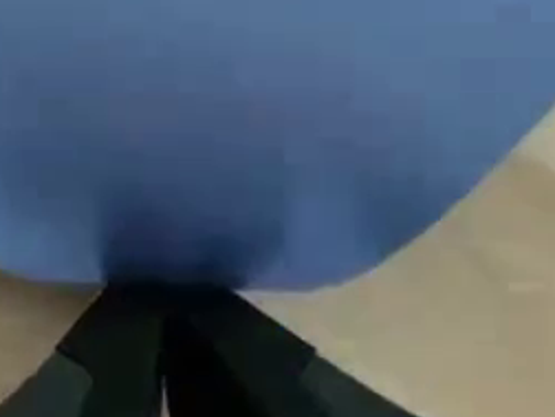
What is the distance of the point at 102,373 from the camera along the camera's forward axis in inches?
2.59

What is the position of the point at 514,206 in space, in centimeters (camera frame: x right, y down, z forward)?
(4.0, -0.1, 13.8)

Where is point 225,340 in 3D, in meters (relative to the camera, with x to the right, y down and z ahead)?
(-0.006, 0.014, 0.078)

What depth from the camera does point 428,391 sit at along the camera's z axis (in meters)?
0.12

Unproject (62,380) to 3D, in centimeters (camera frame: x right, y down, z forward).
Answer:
(-2.0, 1.6, 6.4)

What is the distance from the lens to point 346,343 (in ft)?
0.39

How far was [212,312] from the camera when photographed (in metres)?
0.08

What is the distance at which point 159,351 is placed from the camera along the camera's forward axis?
2.98 inches

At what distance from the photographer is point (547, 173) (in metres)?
0.14

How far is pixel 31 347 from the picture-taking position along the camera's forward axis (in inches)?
3.82

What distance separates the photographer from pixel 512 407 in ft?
0.42

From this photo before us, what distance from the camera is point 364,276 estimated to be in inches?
4.81
